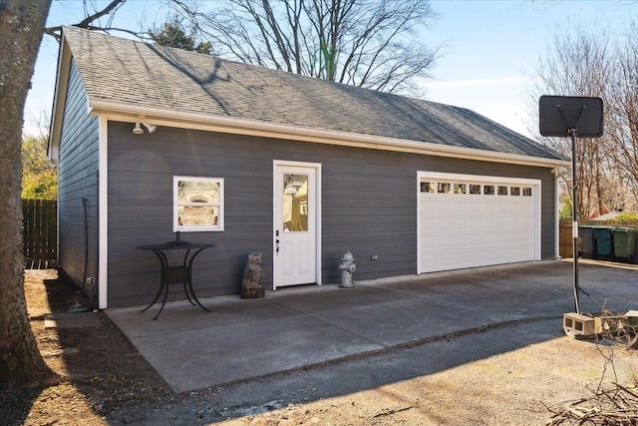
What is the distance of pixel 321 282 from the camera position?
25.8 feet

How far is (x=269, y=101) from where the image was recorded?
8008 mm

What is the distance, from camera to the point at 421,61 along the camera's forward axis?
73.3 ft

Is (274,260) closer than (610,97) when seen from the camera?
Yes

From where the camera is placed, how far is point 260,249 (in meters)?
7.17

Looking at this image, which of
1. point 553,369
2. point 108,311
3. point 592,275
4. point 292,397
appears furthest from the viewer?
point 592,275

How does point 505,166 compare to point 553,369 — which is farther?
point 505,166

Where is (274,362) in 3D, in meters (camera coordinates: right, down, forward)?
(-0.40, 1.34, 3.91)

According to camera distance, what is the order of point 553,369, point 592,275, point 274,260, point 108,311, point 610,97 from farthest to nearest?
point 610,97
point 592,275
point 274,260
point 108,311
point 553,369

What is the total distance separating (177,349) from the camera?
4.30 m

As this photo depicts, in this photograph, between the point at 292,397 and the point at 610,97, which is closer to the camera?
the point at 292,397

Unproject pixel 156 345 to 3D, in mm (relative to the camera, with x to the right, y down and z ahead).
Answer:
(-1656, 1347, 4430)

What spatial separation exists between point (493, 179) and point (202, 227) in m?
7.15

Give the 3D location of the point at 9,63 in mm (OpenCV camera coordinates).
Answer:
(-2368, -1144, 3336)

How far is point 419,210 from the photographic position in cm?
916

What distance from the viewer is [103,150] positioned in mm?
5844

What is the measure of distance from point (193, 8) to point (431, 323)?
42.2ft

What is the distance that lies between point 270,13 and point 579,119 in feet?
61.9

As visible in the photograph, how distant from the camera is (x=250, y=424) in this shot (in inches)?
110

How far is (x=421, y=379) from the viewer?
3.54m

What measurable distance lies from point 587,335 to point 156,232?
5517 mm

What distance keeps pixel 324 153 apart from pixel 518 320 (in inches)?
164

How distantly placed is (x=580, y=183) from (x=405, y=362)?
1655 cm
